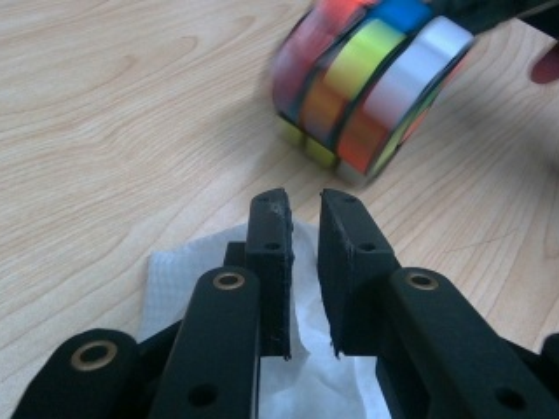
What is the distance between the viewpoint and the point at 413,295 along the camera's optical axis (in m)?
0.064

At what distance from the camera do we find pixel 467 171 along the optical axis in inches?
8.12

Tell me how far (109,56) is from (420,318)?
0.691ft

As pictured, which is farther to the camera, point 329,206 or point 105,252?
point 105,252

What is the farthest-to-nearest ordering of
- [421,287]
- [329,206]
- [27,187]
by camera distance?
[27,187] → [329,206] → [421,287]

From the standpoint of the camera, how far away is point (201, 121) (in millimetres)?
188

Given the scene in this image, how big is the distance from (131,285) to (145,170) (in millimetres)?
54

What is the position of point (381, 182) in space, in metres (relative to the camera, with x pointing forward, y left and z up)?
(0.189, -0.050, 0.013)

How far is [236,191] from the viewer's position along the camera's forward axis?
0.168 metres

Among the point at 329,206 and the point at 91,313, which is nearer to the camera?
the point at 329,206

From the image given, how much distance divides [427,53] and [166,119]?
4.68 inches

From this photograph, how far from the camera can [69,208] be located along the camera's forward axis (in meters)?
0.146

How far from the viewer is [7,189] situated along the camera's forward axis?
5.71 inches

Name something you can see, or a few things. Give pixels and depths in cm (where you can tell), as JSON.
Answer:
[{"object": "pale wooden worktop", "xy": [55, 131], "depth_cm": 16.6}, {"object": "colour cube", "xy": [369, 82], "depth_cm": 14.0}, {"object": "white tissue", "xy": [194, 280]}]

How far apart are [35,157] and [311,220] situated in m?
0.121

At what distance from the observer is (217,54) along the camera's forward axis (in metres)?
0.224

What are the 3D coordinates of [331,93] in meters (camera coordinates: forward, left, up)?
(0.147, -0.020, 0.045)

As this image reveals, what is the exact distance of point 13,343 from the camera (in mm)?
115
